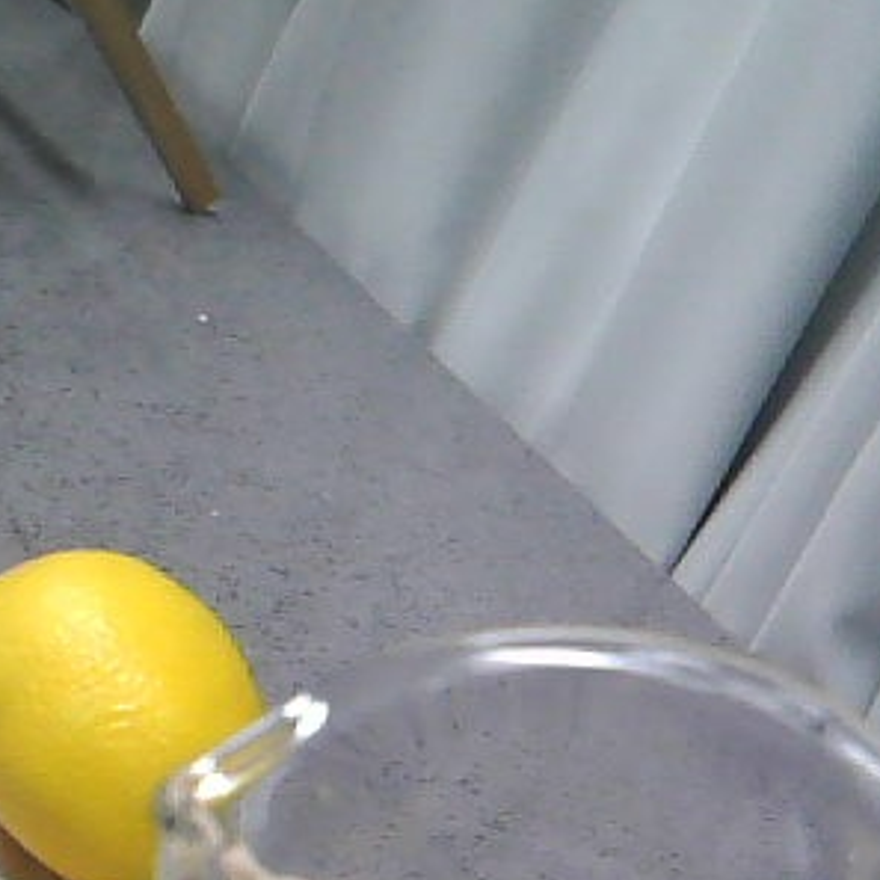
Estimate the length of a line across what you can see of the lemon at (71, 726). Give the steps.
True span: about 6.7 cm
Endpoints: (6, 832), (167, 572)
Span in the image = sqrt((167 - 6)^2 + (832 - 572)^2) = 306 px
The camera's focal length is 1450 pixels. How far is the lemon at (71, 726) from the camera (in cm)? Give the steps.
Distance = focal length * true span / span in the image = 1450 * 6.7 / 306 = 31.7 cm
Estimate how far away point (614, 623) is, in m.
0.615
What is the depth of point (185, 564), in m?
0.496
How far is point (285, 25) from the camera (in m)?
0.801
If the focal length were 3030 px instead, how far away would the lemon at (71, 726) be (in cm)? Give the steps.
Distance = focal length * true span / span in the image = 3030 * 6.7 / 306 = 66.3 cm
